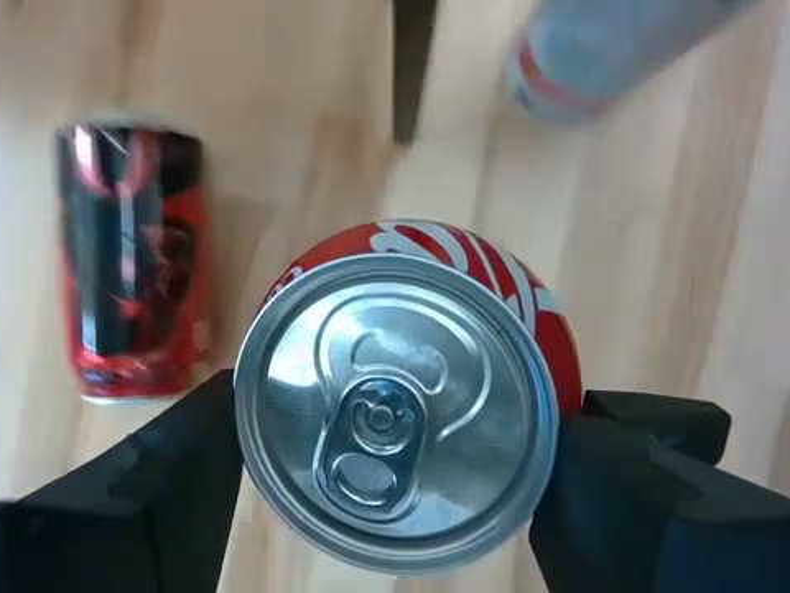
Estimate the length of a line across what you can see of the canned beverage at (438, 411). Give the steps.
Physical size ≈ 5.1 cm
Opposite edges: (253, 324), (552, 464)
Size in the image = √((552 - 253)² + (464 - 324)²) = 330 px
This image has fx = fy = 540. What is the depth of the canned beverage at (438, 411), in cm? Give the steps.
Distance = focal length × physical size / size in the image = 540 × 5.1 / 330 = 8.3 cm
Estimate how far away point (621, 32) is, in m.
0.159
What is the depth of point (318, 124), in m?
0.263
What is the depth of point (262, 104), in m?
0.265
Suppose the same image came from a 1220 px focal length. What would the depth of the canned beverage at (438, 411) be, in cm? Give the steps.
Distance = focal length × physical size / size in the image = 1220 × 5.1 / 330 = 18.9 cm
